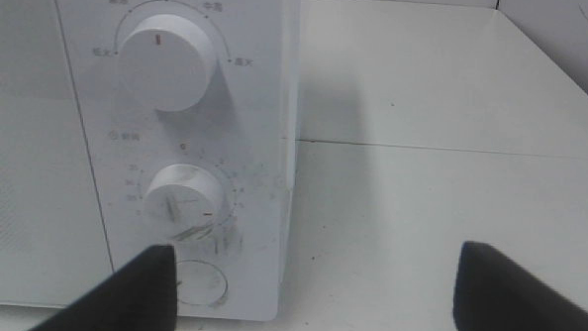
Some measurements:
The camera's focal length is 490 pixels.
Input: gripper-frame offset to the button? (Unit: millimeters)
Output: Left by 62 mm, down by 100 mm, forward by 139 mm.
